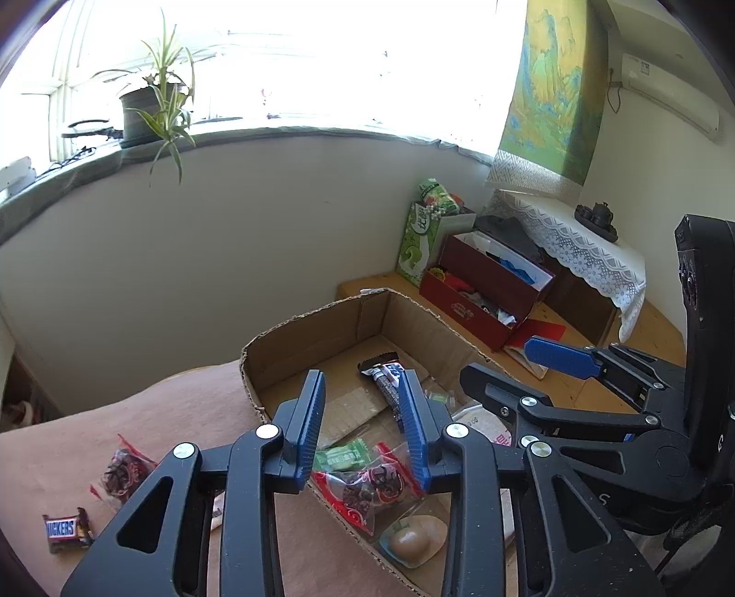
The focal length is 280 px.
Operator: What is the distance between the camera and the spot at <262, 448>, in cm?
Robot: 7.1 cm
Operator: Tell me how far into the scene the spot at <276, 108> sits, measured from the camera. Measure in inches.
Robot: 40.0 in
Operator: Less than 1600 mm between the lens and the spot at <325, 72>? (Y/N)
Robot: Y
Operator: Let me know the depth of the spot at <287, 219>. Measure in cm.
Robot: 60.8 cm
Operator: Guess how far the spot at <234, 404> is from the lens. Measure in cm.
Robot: 22.3 cm
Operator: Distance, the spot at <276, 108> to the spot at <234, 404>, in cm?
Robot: 129.2 cm
